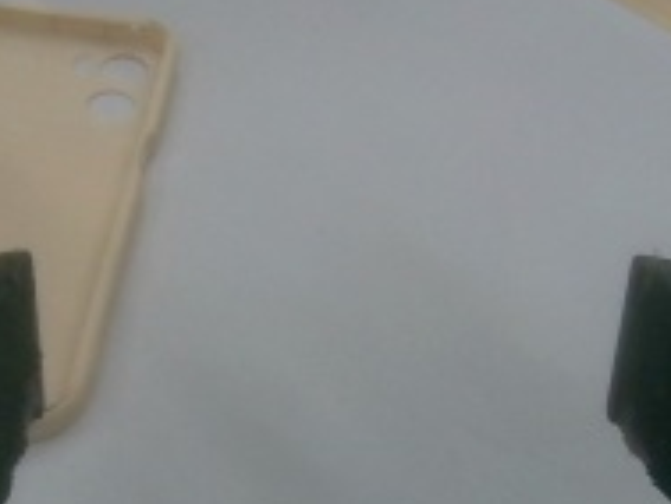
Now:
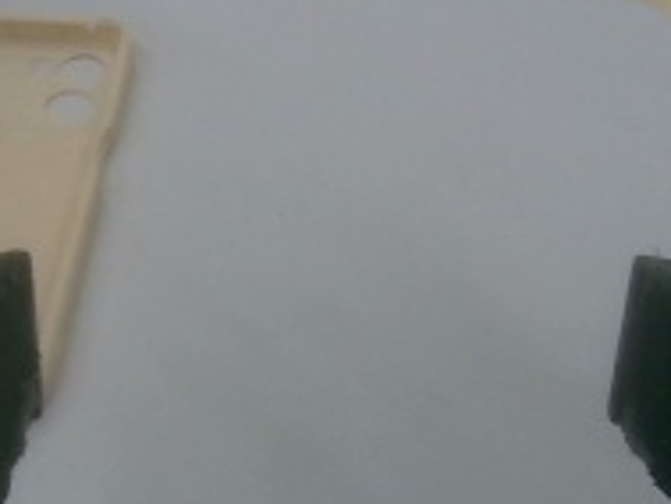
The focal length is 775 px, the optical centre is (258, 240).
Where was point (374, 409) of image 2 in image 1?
[411, 437]
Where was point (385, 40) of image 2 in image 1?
[428, 60]
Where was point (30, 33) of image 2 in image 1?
[73, 29]
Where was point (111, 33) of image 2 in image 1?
[156, 35]
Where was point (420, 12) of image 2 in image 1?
[464, 33]
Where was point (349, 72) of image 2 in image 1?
[392, 90]
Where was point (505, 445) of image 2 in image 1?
[542, 482]
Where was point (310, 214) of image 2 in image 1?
[351, 233]
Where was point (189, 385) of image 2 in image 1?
[226, 400]
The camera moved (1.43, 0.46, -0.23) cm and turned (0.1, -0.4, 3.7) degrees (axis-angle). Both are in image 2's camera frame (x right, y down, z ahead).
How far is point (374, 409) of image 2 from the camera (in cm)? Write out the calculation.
Same point in image 1: (411, 437)
Lens distortion: small
With the camera's turn undone = (411, 437) rotated by (-0.1, 0.4, -3.7) degrees = (429, 428)
Shift in x = 429 − 374 = 55 px
Pixels from centre = 429 − 258 = 171 px
Depth = (focal length × move right − pixels from centre × move ahead) ÷ shift = (775 × 1.43 − 171 × (-0.23)) ÷ 55 = (1108.25 − (-39.33)) ÷ 55 = 1147.58 ÷ 55 = 20.9 cm
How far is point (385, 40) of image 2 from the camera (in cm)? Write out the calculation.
Same point in image 1: (428, 60)
Lens distortion: small
With the camera's turn undone = (428, 60) rotated by (-0.1, 0.4, -3.7) degrees = (422, 50)
Shift in x = 422 − 385 = 37 px
Pixels from centre = 422 − 258 = 164 px
Depth = (focal length × move right − pixels from centre × move ahead) ÷ shift = (775 × 1.43 − 164 × (-0.23)) ÷ 37 = (1108.25 − (-37.72)) ÷ 37 = 1145.97 ÷ 37 = 31.0 cm
